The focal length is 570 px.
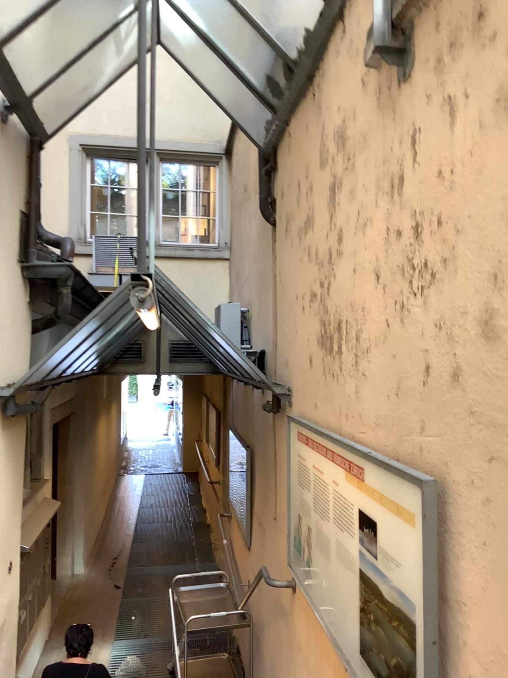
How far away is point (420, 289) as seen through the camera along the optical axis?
1709 millimetres

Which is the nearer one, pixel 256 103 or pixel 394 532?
pixel 394 532

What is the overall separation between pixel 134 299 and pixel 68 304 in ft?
8.37

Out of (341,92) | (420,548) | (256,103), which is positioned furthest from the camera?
(256,103)

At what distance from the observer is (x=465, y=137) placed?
1450 mm

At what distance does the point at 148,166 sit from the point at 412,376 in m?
1.01

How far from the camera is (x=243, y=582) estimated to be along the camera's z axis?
4.70m

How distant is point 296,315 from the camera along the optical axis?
11.2 ft

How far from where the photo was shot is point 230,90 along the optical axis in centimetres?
354

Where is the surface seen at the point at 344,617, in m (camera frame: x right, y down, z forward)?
(0.35, 1.12, 2.26)

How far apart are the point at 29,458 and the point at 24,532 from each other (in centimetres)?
49

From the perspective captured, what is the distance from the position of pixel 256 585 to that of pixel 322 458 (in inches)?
95.3

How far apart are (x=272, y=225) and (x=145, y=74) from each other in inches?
103

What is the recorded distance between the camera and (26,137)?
3570 mm

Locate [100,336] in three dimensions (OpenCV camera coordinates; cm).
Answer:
(-125, -1, 456)

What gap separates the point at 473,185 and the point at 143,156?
905mm

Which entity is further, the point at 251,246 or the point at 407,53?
the point at 251,246

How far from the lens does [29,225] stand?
3.79m

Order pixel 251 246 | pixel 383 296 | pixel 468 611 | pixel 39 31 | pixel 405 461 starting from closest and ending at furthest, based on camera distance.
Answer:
pixel 468 611, pixel 405 461, pixel 383 296, pixel 39 31, pixel 251 246

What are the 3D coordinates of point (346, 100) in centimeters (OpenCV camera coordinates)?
(39, -100, 239)

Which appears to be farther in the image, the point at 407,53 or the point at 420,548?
the point at 407,53

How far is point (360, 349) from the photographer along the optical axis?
2248 mm

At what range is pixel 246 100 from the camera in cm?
364
